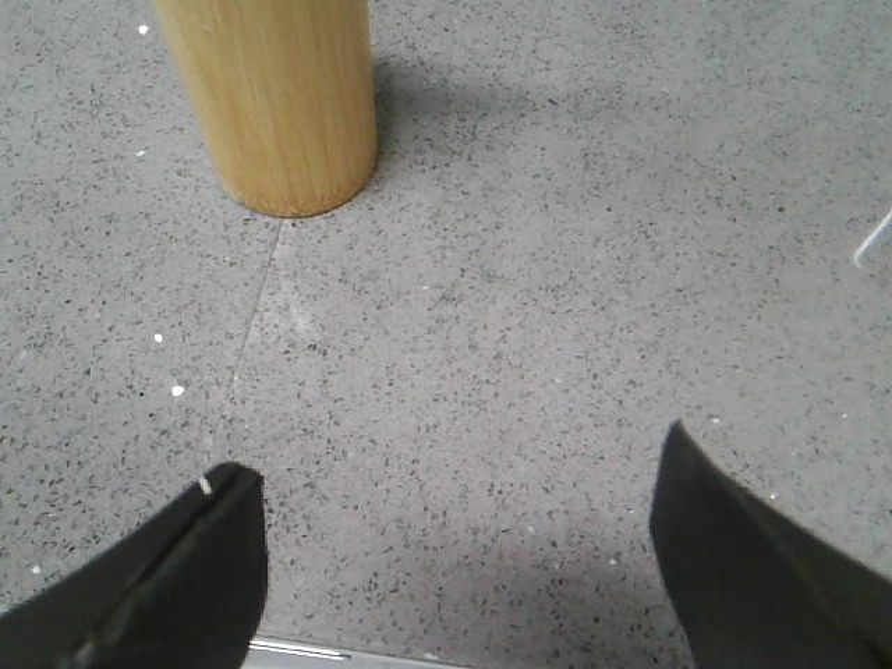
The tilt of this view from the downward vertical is 28 deg.
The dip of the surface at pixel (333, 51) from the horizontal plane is 89 deg.
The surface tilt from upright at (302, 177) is 1 deg.
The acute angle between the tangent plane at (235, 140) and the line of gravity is 1 deg.
